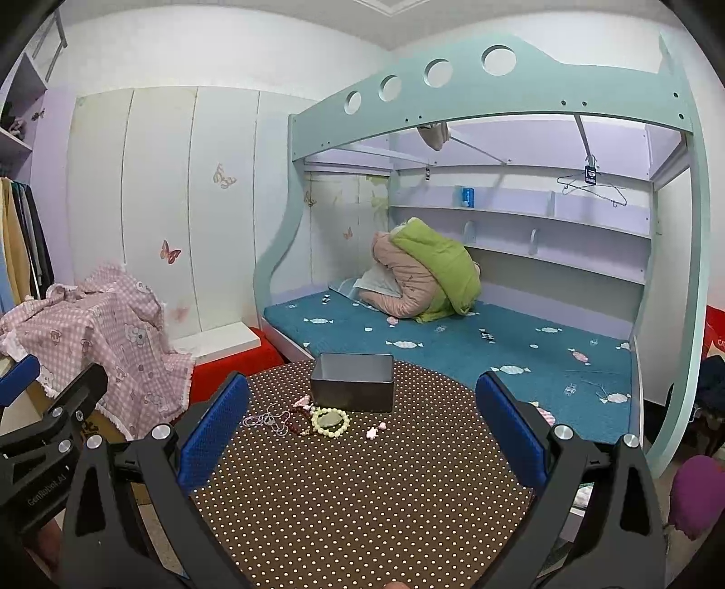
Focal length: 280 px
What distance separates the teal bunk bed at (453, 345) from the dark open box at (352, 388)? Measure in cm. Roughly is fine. 93
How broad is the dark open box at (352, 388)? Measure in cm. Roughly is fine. 14
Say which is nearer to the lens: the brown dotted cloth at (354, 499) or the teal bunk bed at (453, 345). brown dotted cloth
